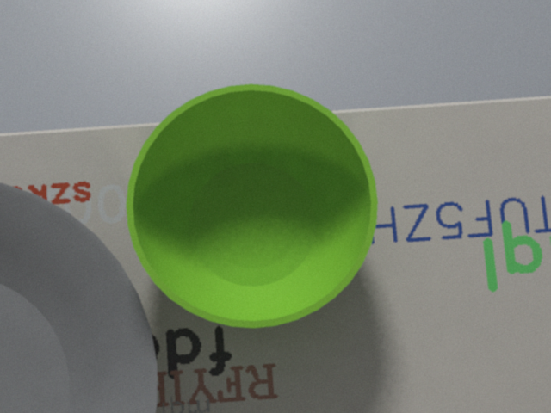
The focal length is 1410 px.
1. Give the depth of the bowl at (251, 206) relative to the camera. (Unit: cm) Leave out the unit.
66.4
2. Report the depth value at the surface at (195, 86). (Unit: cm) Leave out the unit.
162.6
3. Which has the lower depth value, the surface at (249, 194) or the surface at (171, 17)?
surface at (249, 194)
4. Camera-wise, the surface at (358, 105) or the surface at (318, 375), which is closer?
surface at (318, 375)
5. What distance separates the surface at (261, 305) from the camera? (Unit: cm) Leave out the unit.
64.2
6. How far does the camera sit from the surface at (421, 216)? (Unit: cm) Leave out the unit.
66.8
